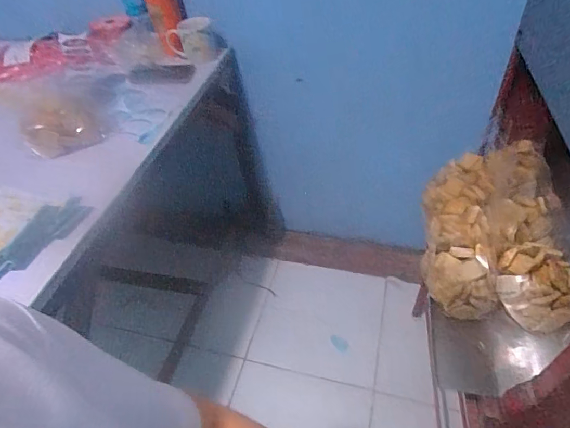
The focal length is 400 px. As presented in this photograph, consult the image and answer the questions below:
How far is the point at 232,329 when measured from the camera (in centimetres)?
130.5

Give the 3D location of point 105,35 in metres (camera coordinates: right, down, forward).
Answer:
(-0.496, -0.495, 1.100)

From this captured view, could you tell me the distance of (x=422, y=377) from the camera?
1185mm

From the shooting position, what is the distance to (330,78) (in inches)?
45.46

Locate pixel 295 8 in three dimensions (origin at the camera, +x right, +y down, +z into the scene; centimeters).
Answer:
(2.2, -42.1, 81.4)

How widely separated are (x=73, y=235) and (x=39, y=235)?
0.050m

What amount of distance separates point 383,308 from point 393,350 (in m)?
0.158

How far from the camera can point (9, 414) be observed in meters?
0.201

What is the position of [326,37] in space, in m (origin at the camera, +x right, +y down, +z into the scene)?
(0.099, -0.418, 0.940)

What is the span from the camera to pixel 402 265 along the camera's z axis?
1.463 metres

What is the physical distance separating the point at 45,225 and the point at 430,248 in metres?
0.644

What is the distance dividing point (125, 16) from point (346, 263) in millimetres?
1080

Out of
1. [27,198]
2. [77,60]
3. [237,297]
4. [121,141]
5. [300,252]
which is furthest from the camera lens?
[300,252]

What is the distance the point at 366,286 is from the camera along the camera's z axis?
1.446 meters

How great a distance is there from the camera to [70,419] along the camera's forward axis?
0.736ft

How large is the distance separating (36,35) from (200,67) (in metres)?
0.667

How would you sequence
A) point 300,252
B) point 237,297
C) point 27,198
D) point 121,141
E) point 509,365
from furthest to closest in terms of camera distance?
1. point 300,252
2. point 237,297
3. point 121,141
4. point 27,198
5. point 509,365

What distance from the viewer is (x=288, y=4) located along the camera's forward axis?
80.6cm

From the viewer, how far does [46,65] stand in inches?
46.95

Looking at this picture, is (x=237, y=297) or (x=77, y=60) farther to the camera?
(x=237, y=297)

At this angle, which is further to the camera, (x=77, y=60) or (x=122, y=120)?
(x=77, y=60)

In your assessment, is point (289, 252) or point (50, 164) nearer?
point (50, 164)

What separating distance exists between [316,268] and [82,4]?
3.754ft
